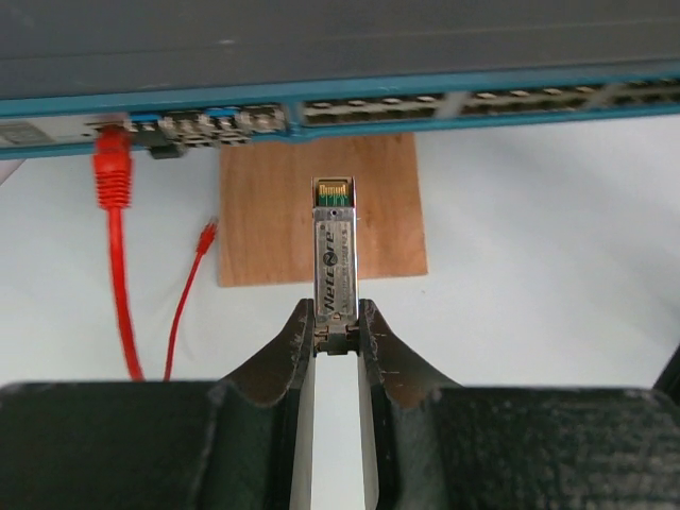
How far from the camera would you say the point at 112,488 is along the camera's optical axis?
0.096 ft

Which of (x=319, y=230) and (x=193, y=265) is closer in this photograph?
(x=319, y=230)

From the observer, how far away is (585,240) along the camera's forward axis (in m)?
0.459

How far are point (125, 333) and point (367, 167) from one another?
0.329 metres

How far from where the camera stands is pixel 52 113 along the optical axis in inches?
5.87

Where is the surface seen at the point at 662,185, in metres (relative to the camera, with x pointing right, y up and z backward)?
(0.366, 0.084, -0.471)

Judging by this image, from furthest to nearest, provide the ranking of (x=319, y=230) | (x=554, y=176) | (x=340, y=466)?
(x=554, y=176) > (x=340, y=466) > (x=319, y=230)

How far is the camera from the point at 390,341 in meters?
0.104

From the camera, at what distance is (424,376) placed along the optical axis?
0.082 metres

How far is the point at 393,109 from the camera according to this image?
0.175 m

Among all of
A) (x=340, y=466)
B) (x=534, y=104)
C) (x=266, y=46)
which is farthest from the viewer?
(x=340, y=466)

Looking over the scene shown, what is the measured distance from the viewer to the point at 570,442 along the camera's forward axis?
3.1 cm

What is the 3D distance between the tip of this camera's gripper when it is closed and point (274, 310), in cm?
30.4

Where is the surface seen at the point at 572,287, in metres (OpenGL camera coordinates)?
(0.250, -0.032, -0.451)

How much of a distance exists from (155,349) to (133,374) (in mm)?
262

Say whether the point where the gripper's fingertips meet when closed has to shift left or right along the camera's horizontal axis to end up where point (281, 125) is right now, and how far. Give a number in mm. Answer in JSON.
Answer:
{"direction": "left", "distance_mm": 23}

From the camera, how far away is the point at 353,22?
155 millimetres

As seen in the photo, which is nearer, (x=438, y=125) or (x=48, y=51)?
(x=48, y=51)

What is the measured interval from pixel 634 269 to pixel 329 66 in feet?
1.488

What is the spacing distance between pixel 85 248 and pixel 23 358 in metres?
0.130

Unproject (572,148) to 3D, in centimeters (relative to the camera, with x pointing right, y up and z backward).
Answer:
(26.4, 12.7, -47.6)

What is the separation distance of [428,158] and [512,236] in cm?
12.8

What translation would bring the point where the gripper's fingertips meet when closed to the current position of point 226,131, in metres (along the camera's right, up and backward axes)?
(-0.045, 0.068, -0.016)

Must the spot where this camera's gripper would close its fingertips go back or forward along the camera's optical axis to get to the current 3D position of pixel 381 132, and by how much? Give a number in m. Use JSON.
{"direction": "forward", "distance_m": 0.043}

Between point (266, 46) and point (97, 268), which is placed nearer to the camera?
point (266, 46)

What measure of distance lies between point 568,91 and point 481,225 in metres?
0.297

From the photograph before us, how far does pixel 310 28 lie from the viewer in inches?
6.07
